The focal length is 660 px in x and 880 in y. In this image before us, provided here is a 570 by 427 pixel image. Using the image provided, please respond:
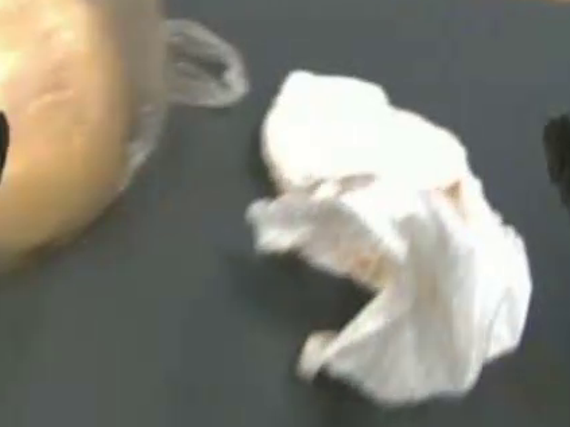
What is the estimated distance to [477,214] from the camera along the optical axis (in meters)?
0.16

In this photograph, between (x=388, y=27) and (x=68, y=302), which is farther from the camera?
(x=388, y=27)

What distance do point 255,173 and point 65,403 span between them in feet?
0.26

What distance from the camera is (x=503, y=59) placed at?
25.5cm

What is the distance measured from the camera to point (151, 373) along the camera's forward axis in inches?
6.80

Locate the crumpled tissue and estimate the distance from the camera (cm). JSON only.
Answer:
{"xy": [386, 231], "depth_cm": 15.3}

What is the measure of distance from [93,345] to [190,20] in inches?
4.51

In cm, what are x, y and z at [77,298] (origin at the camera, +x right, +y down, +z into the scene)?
(-5.8, 1.8, 18.2)

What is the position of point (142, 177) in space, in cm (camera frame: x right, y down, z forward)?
(-4.6, -0.9, 20.8)

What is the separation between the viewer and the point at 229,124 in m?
0.22

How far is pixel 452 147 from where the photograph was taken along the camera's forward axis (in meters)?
0.17

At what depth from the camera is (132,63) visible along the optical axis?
0.604 ft

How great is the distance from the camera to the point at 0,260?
0.599 feet

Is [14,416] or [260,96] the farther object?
[260,96]

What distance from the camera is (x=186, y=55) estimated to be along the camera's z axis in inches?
9.46

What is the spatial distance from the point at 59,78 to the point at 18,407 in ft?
0.21

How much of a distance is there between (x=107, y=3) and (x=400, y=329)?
0.10 metres
